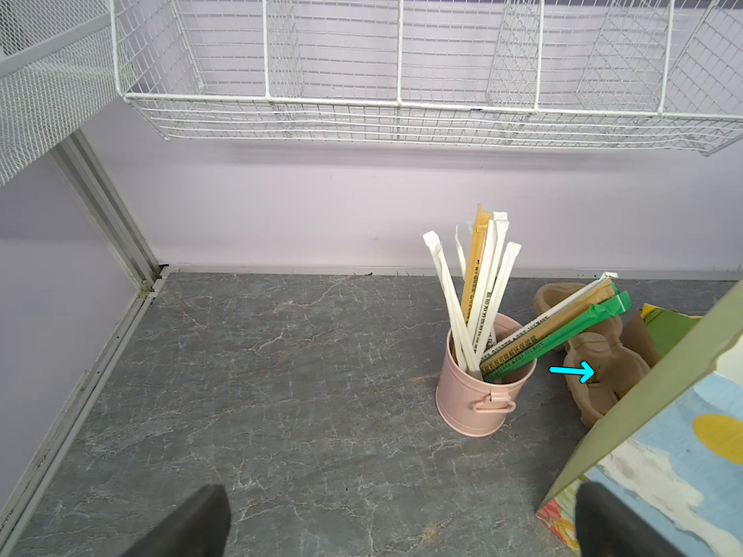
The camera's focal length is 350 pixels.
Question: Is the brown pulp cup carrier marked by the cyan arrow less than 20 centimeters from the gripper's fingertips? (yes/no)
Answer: No

